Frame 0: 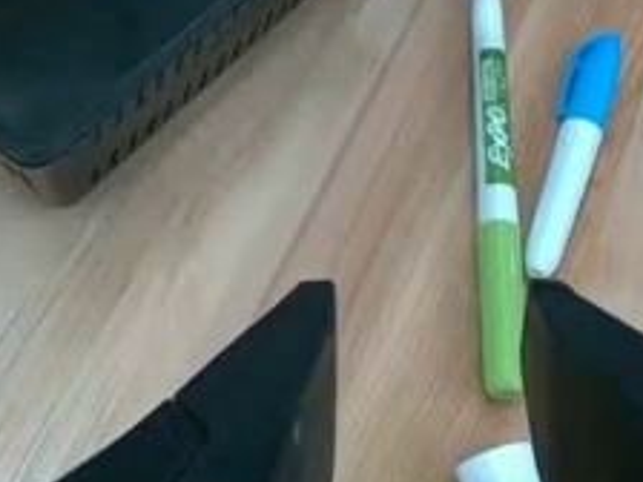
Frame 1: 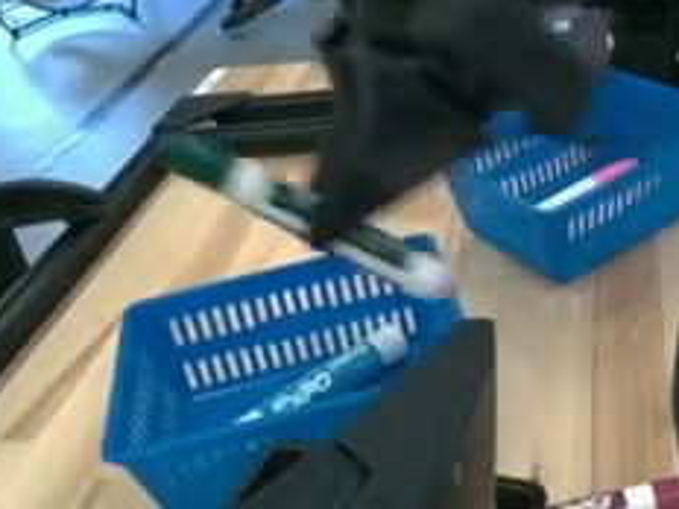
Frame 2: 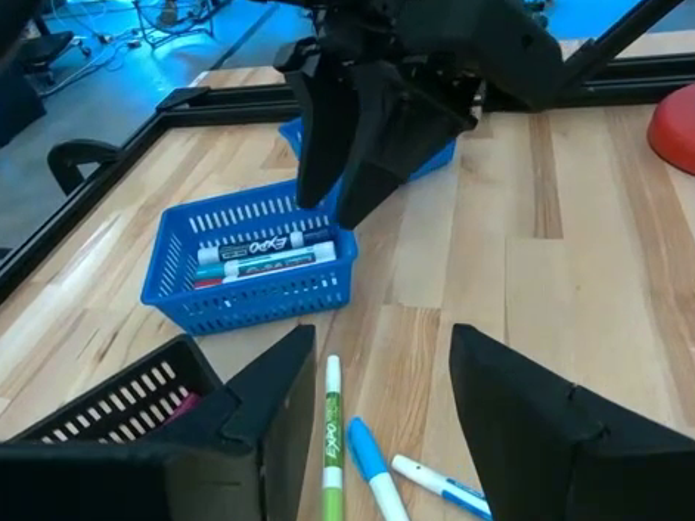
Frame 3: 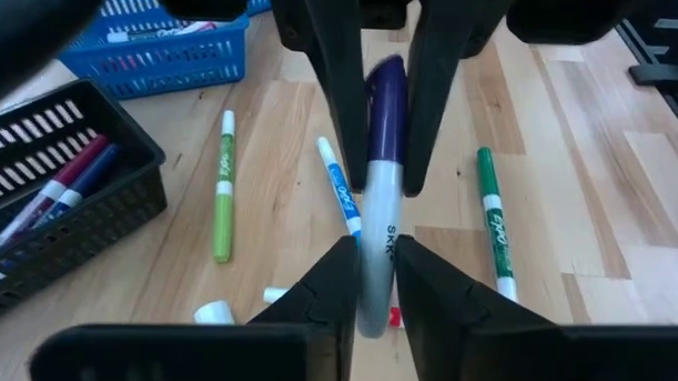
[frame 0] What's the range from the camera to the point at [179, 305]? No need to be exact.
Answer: 24 centimeters
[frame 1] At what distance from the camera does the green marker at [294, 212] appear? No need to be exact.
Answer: 38 centimeters
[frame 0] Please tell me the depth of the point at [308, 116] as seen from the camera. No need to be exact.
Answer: 27 centimeters
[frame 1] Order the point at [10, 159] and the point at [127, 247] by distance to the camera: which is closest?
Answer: The point at [127, 247]
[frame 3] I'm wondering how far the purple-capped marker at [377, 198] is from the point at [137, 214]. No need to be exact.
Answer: 19 centimeters
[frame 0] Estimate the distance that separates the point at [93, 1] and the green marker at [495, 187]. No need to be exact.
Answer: 13 centimeters
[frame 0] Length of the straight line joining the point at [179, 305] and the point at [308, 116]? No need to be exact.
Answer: 7 centimeters
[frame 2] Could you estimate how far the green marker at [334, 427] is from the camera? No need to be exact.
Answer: 28 centimeters
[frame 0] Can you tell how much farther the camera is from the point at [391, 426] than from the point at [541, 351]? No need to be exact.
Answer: 13 centimeters
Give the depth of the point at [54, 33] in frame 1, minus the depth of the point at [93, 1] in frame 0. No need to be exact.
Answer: 405 centimeters
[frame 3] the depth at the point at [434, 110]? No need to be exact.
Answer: 11 centimeters
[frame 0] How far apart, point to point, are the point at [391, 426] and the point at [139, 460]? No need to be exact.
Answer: 17 centimeters
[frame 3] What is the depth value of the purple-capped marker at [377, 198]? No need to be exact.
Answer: 10 centimeters
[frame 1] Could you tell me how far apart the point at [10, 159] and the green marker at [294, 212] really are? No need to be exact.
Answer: 303 centimeters
